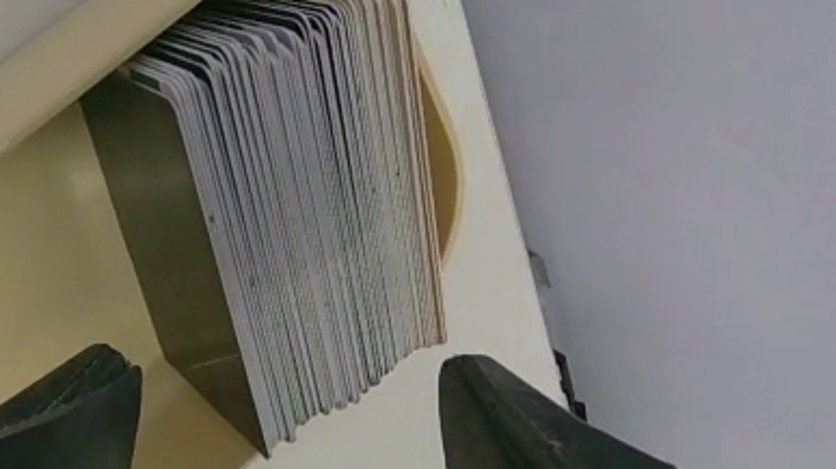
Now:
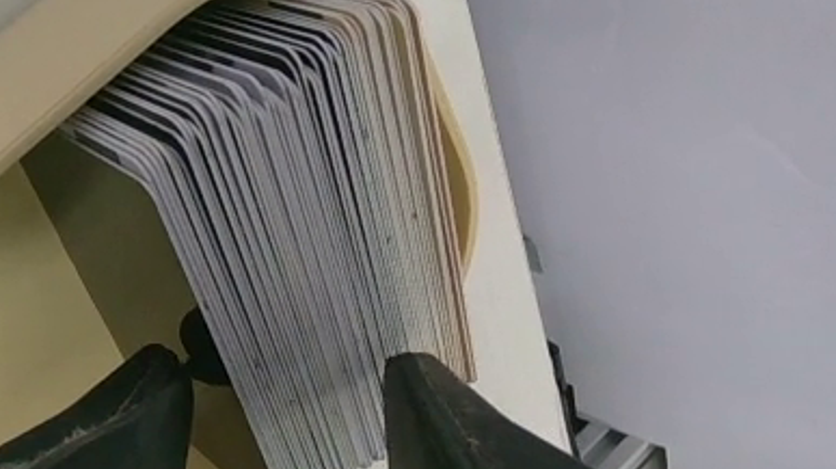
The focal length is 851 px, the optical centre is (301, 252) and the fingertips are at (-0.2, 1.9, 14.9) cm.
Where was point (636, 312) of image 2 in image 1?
[635, 320]
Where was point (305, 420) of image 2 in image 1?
[289, 346]
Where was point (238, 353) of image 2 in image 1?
[235, 268]
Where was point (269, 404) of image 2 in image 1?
[258, 324]
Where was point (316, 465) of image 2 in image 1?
[296, 395]
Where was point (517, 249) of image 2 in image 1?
[519, 256]
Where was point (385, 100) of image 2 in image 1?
[377, 67]
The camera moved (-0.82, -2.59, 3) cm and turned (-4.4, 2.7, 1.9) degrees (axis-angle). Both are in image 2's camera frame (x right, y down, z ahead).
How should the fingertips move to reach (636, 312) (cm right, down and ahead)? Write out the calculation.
Match in image 1: (635, 320)
Lens distortion: small
Without the rotation = (635, 320) rotated by (4.4, -2.7, -1.9) degrees = (590, 244)
Shift in y = 244 − 312 = -68 px
Pixels from centre = 244 − 252 = -8 px
Depth = (focal length × move down − pixels from centre × move ahead) / shift = (851 × (-2.59) − (-8) × 3) / (-68) = (-2204.09 − (-24)) / (-68) = -2180.09 / (-68) = 32.1 cm
Right of the camera = (x − centre x) × depth / focal length = (636 − 301) × 32.1 / 851 = 12.6 cm
Down from the camera = (y − centre y) × depth / focal length = (312 − 252) × 32.1 / 851 = 2.3 cm
Offset = (right, down, depth) − fingertips = (12.6, 2.3, 32.1) − (-0.2, 1.9, 14.9) = (12.8, 0.4, 17.2) cm
Between the fingers? no
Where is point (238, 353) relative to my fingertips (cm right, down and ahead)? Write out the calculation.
Match in image 1: (235, 268)
Lens distortion: small
Without the rotation = (235, 268) rotated by (4.4, -2.7, -1.9) degrees = (194, 205)
Shift in y = 205 − 353 = -148 px
Pixels from centre = 205 − 252 = -47 px
Depth = (focal length × move down − pixels from centre × move ahead) / shift = (851 × (-2.59) − (-47) × 3) / (-148) = (-2204.09 − (-141)) / (-148) = -2063.09 / (-148) = 13.9 cm
Right of the camera = (x − centre x) × depth / focal length = (238 − 301) × 13.9 / 851 = -1.0 cm
Down from the camera = (y − centre y) × depth / focal length = (353 − 252) × 13.9 / 851 = 1.6 cm
Offset = (right, down, depth) − fingertips = (-1.0, 1.6, 13.9) − (-0.2, 1.9, 14.9) = (-0.8, -0.3, -1.0) cm
Between the fingers? yes
